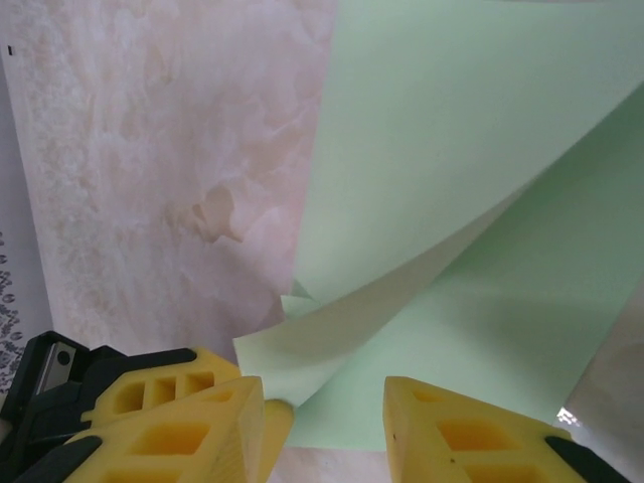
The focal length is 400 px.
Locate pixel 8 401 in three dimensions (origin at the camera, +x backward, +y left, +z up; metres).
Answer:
(-0.143, 0.115, -0.057)

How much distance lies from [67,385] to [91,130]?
23.0 cm

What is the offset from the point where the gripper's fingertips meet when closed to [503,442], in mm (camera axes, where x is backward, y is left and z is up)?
(28, -29, 3)

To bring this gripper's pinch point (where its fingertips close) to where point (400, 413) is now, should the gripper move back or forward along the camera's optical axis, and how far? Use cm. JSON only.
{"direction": "back", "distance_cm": 1.8}

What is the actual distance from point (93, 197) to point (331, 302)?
0.28m

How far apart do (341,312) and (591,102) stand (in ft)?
0.31

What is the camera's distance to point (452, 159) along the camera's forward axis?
10.3cm

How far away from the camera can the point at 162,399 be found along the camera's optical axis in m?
0.14

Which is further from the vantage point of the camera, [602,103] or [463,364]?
[463,364]

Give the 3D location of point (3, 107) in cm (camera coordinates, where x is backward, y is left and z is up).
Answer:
(-52.7, 42.9, 18.7)

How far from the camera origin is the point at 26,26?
397mm

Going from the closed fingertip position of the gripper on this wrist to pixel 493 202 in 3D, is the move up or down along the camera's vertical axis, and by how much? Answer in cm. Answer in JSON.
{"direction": "up", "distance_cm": 4.6}

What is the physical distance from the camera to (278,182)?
0.15 meters

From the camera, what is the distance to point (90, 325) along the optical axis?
0.41 metres

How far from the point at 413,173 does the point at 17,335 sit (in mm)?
693

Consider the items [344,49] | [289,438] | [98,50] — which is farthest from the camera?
[98,50]

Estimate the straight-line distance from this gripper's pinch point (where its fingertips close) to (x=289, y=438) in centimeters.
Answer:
9.7

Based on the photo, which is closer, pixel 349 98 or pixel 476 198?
pixel 476 198

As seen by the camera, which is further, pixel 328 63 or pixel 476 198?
pixel 328 63

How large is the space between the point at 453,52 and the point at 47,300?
68.2 cm

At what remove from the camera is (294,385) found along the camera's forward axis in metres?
0.16

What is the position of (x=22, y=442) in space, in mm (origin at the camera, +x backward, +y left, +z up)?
(-133, 102, -67)

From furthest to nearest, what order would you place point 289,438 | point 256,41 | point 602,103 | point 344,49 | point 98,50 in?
point 98,50, point 289,438, point 256,41, point 344,49, point 602,103

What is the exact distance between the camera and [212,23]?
170 millimetres

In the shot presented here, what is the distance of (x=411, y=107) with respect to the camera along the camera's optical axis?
0.11 m

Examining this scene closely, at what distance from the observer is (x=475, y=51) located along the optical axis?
0.10m

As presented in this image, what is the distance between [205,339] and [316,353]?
0.307ft
